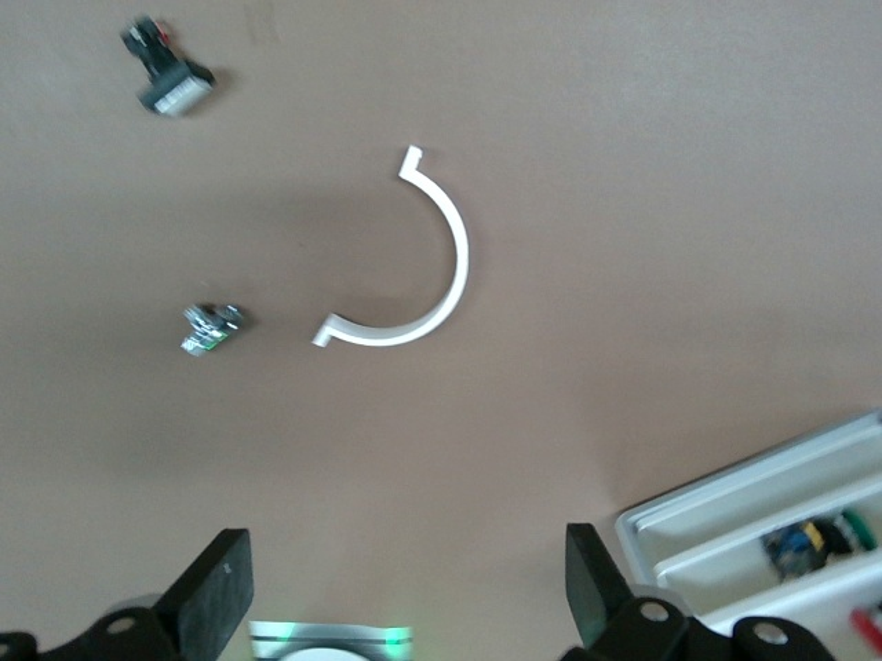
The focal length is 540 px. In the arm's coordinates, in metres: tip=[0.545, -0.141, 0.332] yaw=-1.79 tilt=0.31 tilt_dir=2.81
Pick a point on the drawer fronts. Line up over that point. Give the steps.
Drawer fronts: at (772, 523)
Spot straight below the gripper: (445, 263)
Error right in the image ≈ 0.282 m
Error up in the image ≈ -0.210 m
Image right, in the arm's axes = (cos(yaw), sin(yaw)) = (cos(-1.79), sin(-1.79)) = (-0.217, -0.976)
Image up, in the arm's axes = (-sin(yaw), cos(yaw)) = (0.976, -0.217)
Move = error right · image right + error up · image up = 0.282 · (-0.217, -0.976) + (-0.210) · (0.976, -0.217) = (-0.266, -0.230) m
Goal = tip + move = (0.545, -0.141) + (-0.266, -0.230) = (0.279, -0.371) m
Distance to move = √((-0.266)² + (-0.230)²) = 0.352 m
Lined up before moving (within 0.02 m)? 0.352 ≥ 0.02, so no
